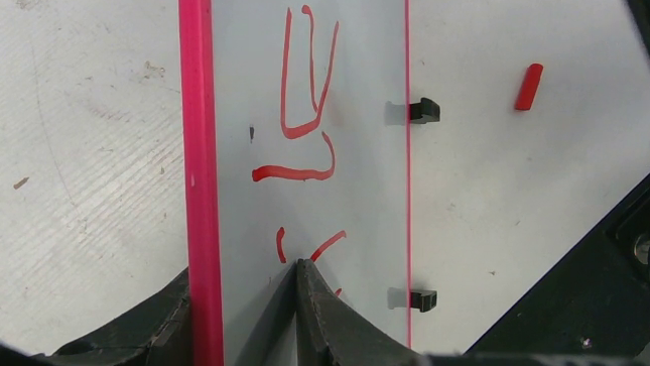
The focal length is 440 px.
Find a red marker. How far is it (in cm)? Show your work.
Pixel: (534, 71)
Edge pixels: (521, 110), (536, 63)
Apparent span = √((536 − 521)² + (110 − 63)²) = 49 px
Actual span ≈ 4.2 cm
Depth = focal length × actual span ÷ apparent span = 440 × 4.2 ÷ 49 = 37.7 cm
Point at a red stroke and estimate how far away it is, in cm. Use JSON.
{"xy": [267, 171], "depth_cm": 12.5}
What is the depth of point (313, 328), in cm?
8.8
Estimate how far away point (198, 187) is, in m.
0.096
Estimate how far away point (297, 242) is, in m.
0.146
